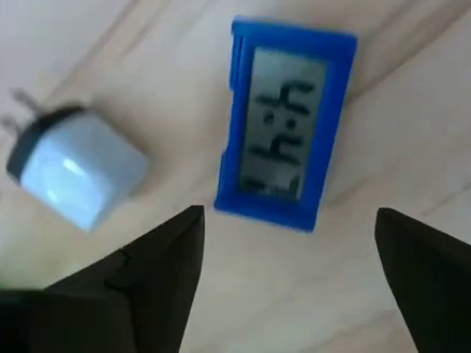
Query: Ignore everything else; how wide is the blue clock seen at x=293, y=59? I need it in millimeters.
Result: Somewhere near 33 millimeters.
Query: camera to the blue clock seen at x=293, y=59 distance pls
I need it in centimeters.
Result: Roughly 10.3 centimeters from the viewpoint.
